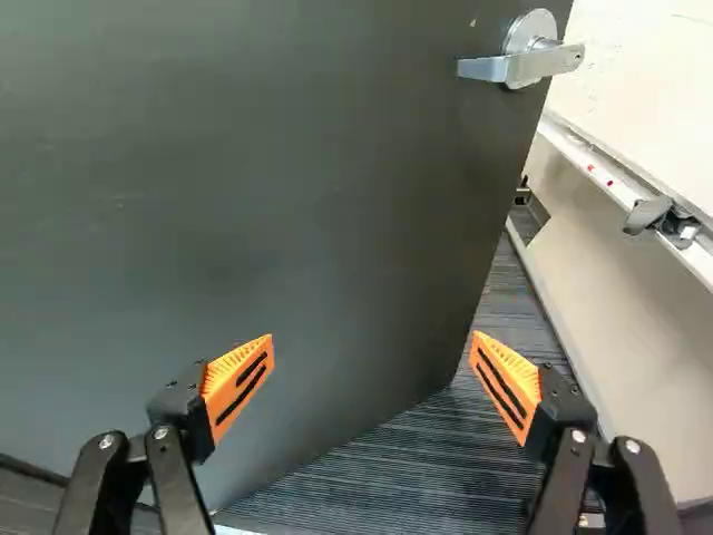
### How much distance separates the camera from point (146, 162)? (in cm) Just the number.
23.4

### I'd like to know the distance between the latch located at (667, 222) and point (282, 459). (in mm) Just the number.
1109

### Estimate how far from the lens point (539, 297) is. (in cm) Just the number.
125.0

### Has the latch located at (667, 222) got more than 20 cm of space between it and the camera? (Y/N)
Y

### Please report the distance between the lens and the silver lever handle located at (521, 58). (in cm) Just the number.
27.1

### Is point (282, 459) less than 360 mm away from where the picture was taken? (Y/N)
N

